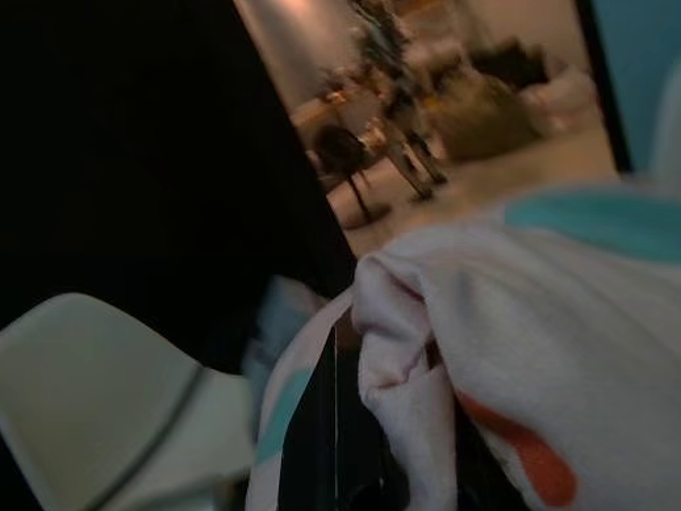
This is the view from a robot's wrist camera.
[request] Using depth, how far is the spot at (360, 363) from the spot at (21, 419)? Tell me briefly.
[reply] I get 97.9 cm.
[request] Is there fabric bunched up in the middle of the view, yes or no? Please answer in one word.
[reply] Yes
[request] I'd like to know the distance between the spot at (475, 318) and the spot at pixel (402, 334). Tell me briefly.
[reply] approx 1.1 cm
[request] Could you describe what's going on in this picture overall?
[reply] A tilted, dim view shows a pale cloth with teal and orange-red patches bunched up close to the camera. A light-coloured chair sits at the lower left beside a large dark area. Beyond them is a blurry, warmly lit room where a standing figure and a dark round-backed seat can be made out.
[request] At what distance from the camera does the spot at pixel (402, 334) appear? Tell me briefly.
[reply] Roughly 7.8 cm.
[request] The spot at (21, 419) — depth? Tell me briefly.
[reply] It's roughly 86.7 cm from the lens.
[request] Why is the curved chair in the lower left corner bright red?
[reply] It isn't red; it's whitish.
